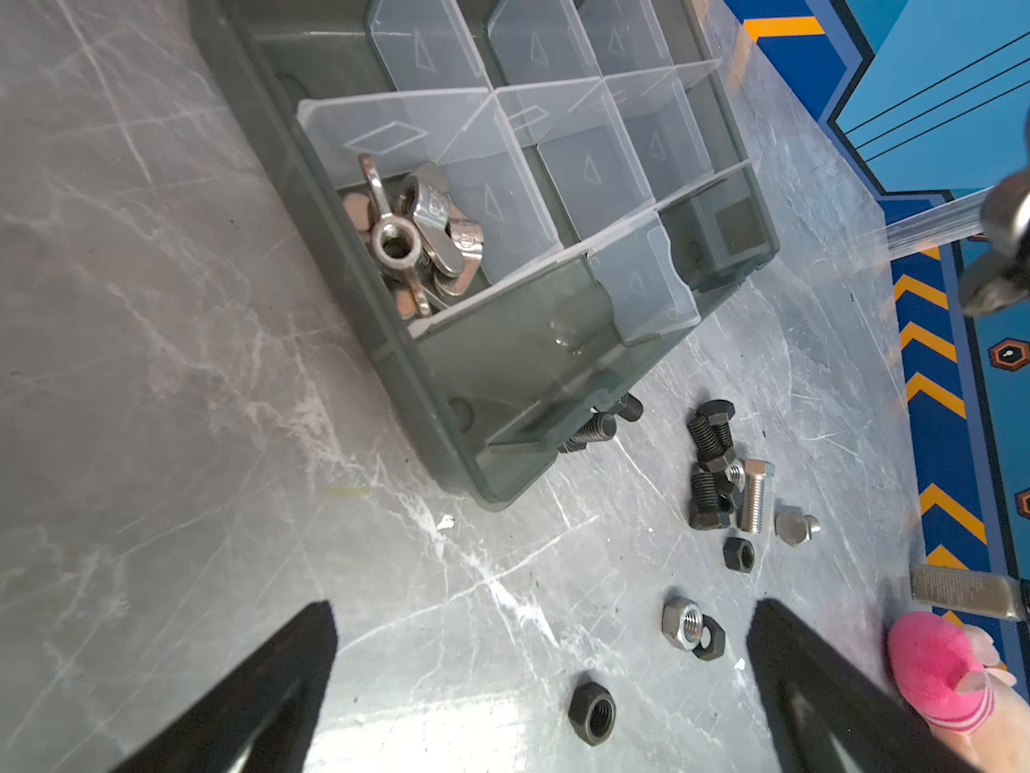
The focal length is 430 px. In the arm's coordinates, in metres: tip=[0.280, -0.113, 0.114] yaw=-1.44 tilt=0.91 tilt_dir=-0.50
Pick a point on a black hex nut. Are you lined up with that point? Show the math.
Black hex nut: pixel (738, 549)
Going straight down, the gripper lands at: (384, 563)
Error right in the picture ≈ 0.241 m
Error up in the picture ≈ -0.014 m (measured parallel to the ground, though from here the point appears above the landing spot)
Picture right, in the arm's axes = (cos(yaw), sin(yaw)) = (cos(-1.44), sin(-1.44)) = (0.130, -0.991)
Picture up, in the arm's axes = (-sin(yaw), cos(yaw)) = (0.991, 0.130)
Move = error right * picture right + error up * picture up = 0.241 * (0.130, -0.991) + (-0.014) * (0.991, 0.130) = (0.017, -0.241) m
Target = tip + move = (0.280, -0.113) + (0.017, -0.241) = (0.297, -0.354) m
Distance to move = sqrt(0.017^2 + (-0.241)^2) = 0.242 m
Lined up (within 0.02 m)? 0.242 >= 0.02, so no
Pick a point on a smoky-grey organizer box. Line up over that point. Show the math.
Smoky-grey organizer box: pixel (562, 103)
Going straight down, the gripper lands at: (384, 563)
Error right in the picture ≈ 0.054 m
Error up in the picture ≈ 0.198 m
Picture right, in the arm's axes = (cos(yaw), sin(yaw)) = (cos(-1.44), sin(-1.44)) = (0.130, -0.991)
Picture up, in the arm's axes = (-sin(yaw), cos(yaw)) = (0.991, 0.130)
Move = error right * picture right + error up * picture up = 0.054 * (0.130, -0.991) + 0.198 * (0.991, 0.130) = (0.203, -0.028) m
Target = tip + move = (0.280, -0.113) + (0.203, -0.028) = (0.483, -0.141) m
Distance to move = sqrt(0.203^2 + (-0.028)^2) = 0.205 m
Lined up before moving (within 0.02 m)? 0.205 >= 0.02, so no
